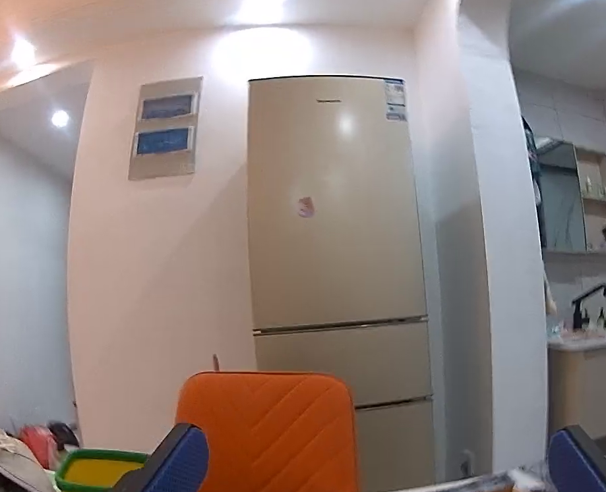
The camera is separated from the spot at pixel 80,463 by 42 centimeters.
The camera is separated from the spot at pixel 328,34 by 190 centimeters.
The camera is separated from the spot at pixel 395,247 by 119 centimeters.
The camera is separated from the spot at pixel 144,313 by 163 centimeters.
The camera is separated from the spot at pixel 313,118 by 126 centimeters.
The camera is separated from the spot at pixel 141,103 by 180 centimeters.
